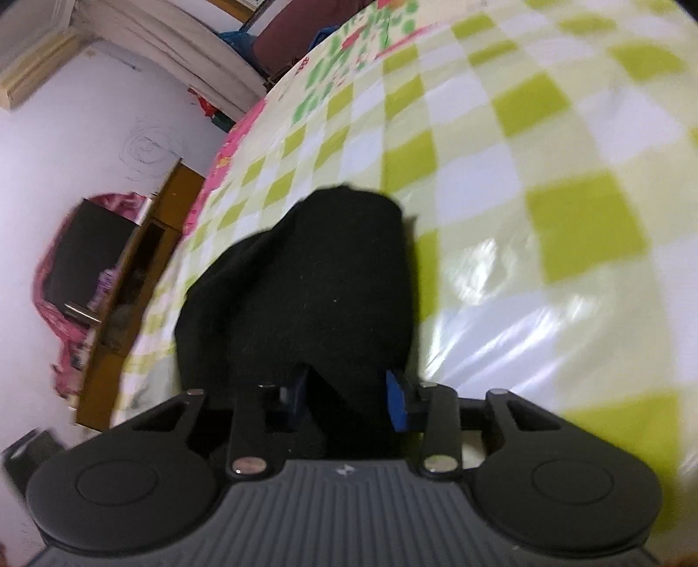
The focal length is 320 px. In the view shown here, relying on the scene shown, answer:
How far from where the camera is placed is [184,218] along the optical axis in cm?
137.9

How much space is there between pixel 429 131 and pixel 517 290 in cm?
15.9

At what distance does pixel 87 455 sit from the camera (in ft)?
0.151

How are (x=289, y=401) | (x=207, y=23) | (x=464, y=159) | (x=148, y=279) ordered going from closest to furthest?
(x=289, y=401) → (x=464, y=159) → (x=148, y=279) → (x=207, y=23)

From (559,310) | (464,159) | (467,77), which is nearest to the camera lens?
(559,310)

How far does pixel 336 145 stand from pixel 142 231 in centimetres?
128.7

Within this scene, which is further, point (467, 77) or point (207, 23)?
point (207, 23)

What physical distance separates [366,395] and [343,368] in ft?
0.045

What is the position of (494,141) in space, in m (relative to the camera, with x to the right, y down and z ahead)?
(0.099, -0.093, 0.175)

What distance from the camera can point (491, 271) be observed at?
0.471ft

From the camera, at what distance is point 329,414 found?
0.118 m

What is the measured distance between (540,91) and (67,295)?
1.780 m

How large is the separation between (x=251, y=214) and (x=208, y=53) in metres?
1.954

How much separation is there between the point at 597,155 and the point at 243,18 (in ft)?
7.600

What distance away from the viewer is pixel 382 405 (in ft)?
0.379

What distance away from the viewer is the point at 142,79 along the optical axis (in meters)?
1.640

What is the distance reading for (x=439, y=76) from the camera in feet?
0.832

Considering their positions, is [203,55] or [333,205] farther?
[203,55]

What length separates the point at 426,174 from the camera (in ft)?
0.687

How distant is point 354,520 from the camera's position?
0.043 m

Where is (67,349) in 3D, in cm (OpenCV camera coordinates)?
(-128.5, 28.7, 112.7)

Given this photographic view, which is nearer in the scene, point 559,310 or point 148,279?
point 559,310

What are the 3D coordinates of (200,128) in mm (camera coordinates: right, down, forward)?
(-971, -1134, 1958)
